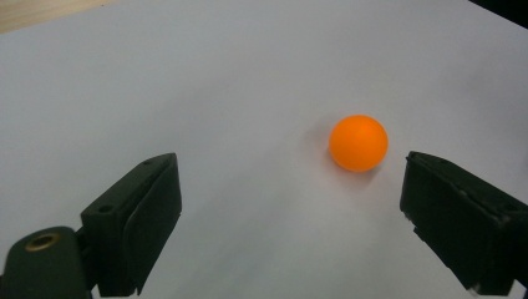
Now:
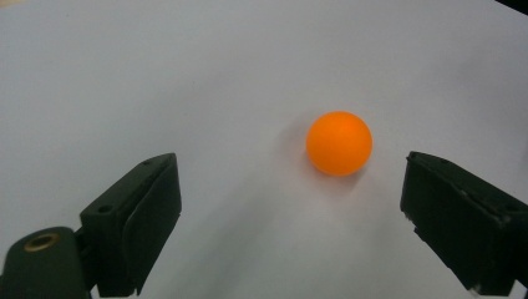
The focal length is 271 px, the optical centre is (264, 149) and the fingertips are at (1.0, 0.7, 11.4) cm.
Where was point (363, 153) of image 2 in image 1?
[379, 152]
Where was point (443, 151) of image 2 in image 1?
[450, 153]
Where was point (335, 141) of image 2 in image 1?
[355, 141]
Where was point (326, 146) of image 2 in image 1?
[347, 145]
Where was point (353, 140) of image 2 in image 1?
[370, 140]
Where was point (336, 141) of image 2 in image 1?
[356, 141]
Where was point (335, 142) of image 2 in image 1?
[355, 142]
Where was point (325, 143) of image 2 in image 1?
[346, 142]
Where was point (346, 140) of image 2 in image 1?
[364, 140]
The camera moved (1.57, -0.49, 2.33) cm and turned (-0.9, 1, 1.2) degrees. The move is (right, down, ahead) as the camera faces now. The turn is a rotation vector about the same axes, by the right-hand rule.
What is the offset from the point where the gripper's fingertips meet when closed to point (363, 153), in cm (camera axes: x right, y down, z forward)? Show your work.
Match in image 1: (379, 152)
Lens distortion: small, but the point shifts too little to triangulate reliably
Depth by eye: about 15.6 cm
Right of the camera = (x - centre x) * depth / focal length = (363 - 264) * 15.6 / 271 = 5.7 cm
Down from the camera = (y - centre y) * depth / focal length = (153 - 149) * 15.6 / 271 = 0.2 cm
Offset = (right, down, depth) - fingertips = (5.7, 0.2, 15.6) - (1.0, 0.7, 11.4) = (4.7, -0.5, 4.2) cm
Between the fingers? no
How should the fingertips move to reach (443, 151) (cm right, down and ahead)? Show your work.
Match in image 1: (450, 153)
Lens distortion: small
Corrected for the turn = (450, 153) rotated by (0.9, -1, -1.2) degrees = (443, 145)
Disparity in y = 145 - 151 = -6 px, too small to triangulate
Depth by eye: about 20.3 cm
Right of the camera: about 13.6 cm
Down from the camera: about 0.1 cm
Offset = (right, down, depth) - fingertips = (13.6, 0.1, 20.3) - (1.0, 0.7, 11.4) = (12.6, -0.6, 8.9) cm
Between the fingers? no
